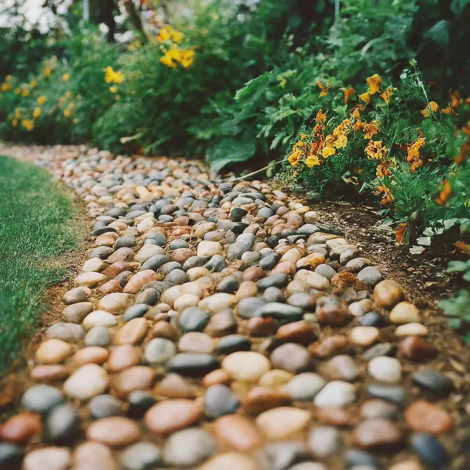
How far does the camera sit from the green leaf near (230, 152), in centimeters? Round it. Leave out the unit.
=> 167
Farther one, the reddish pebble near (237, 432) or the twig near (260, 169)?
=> twig
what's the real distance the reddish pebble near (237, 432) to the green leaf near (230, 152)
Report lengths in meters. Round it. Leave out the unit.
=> 0.95
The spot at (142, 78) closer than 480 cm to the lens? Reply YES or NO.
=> YES.
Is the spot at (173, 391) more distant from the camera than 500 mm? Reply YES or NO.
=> YES.
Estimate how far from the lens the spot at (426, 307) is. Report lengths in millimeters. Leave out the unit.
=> 993
